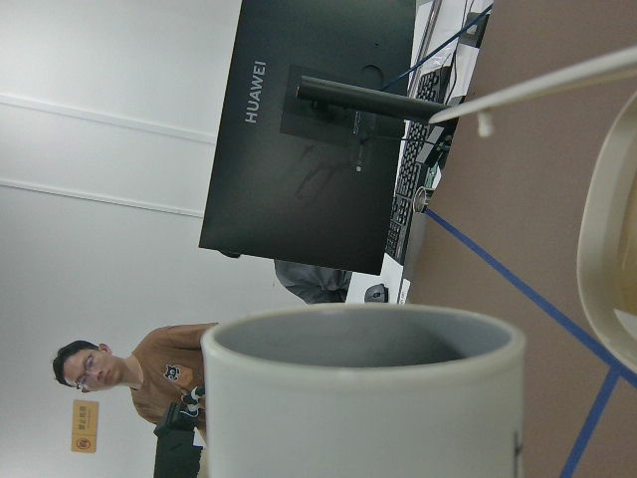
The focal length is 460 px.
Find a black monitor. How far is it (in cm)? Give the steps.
Pixel: (302, 191)
Edge pixels: (222, 111), (399, 139)
Apparent span = sqrt((399 - 222)^2 + (139 - 111)^2) = 179 px
Real span ≈ 31.0 cm
Distance from the camera = focal length * real span / apparent span = 460 * 31.0 / 179 = 79.7 cm
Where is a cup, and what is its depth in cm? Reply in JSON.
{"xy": [334, 390], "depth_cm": 9.4}
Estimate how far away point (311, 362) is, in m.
0.167
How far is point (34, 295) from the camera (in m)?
2.627
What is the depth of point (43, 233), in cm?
252.1
